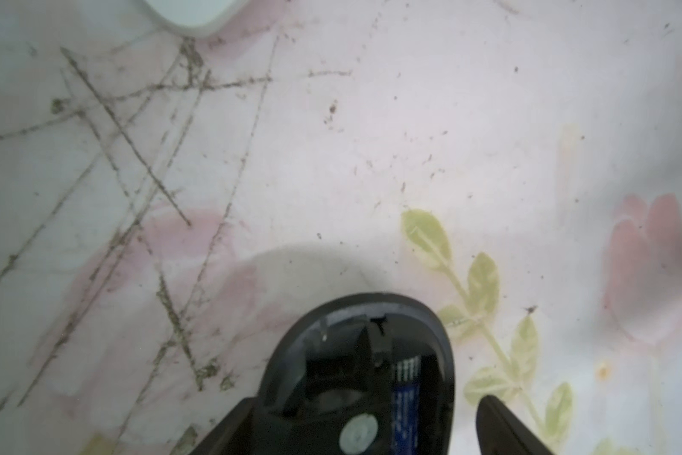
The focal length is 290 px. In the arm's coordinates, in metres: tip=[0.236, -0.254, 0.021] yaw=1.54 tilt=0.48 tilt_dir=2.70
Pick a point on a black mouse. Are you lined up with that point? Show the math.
Black mouse: at (355, 378)
Spot straight below the gripper: (368, 413)
Error right in the picture: about -0.008 m
Error up in the picture: about 0.020 m
Picture right, in the arm's axes = (cos(yaw), sin(yaw)) = (cos(1.54), sin(1.54)) = (0.031, 1.000)
Picture up, in the arm's axes = (-sin(yaw), cos(yaw)) = (-1.000, 0.031)
Move = error right * picture right + error up * picture up = -0.008 * (0.031, 1.000) + 0.020 * (-1.000, 0.031) = (-0.020, -0.007) m
Goal = tip + move = (0.236, -0.254) + (-0.020, -0.007) = (0.216, -0.261) m
Length of the move = sqrt((-0.020)^2 + (-0.007)^2) = 0.021 m
Lined up (within 0.02 m)? 0.021 >= 0.02, so no
